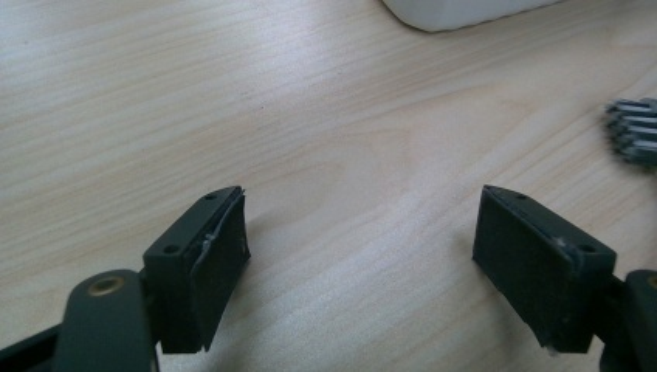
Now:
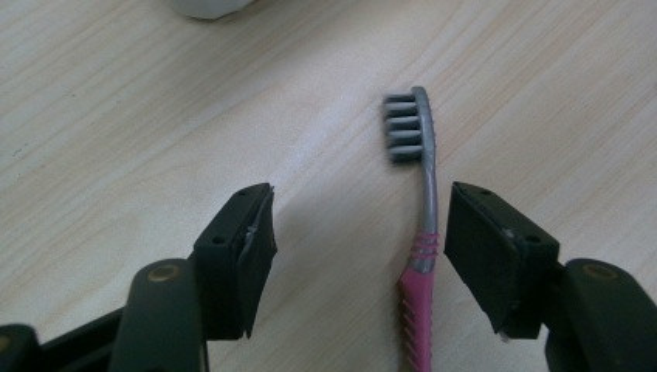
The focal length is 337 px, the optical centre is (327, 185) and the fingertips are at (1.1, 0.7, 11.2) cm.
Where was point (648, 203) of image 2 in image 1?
out of view
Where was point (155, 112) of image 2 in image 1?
[372, 86]
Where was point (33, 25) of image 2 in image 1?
[281, 18]
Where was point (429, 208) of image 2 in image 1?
out of view
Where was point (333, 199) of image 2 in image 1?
[557, 189]
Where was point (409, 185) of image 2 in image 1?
[645, 192]
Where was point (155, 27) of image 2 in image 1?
[379, 31]
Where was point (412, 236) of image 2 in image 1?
out of view
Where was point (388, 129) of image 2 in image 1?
[622, 129]
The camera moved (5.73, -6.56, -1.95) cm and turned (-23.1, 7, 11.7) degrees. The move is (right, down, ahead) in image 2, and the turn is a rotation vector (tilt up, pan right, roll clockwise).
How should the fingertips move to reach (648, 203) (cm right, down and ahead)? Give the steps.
Same point in image 1: out of view, so can't triangulate
Estimated depth ~ 13.9 cm
Right of the camera ~ 13.4 cm
Down from the camera ~ 0.8 cm
From the fingertips = (right, down, depth) - fingertips = (13.4, 0.8, 13.9) - (1.1, 0.7, 11.2) = (12.3, 0.1, 2.7) cm
Between the fingers? no
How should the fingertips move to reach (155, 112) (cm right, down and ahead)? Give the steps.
Same point in image 1: (372, 86)
Lens distortion: small
With the camera's turn undone = (372, 86) rotated by (23.1, -7, -11.7) degrees = (294, -95)
Disparity in y = -95 - 112 = -207 px
Pixels from centre = -95 - 185 = -280 px
Depth = (focal length * move down - pixels from centre * move ahead) / disparity = (337 * (-6.56) - (-280) * (-1.95)) / (-207) = (-2210.72 - 546) / (-207) = -2756.72 / (-207) = 13.3 cm
Right of the camera = (x - centre x) * depth / focal length = (155 - 327) * 13.3 / 337 = -6.8 cm
Down from the camera = (y - centre y) * depth / focal length = (112 - 185) * 13.3 / 337 = -2.9 cm
From the fingertips = (right, down, depth) - fingertips = (-6.8, -2.9, 13.3) - (1.1, 0.7, 11.2) = (-7.9, -3.6, 2.1) cm
Between the fingers? no
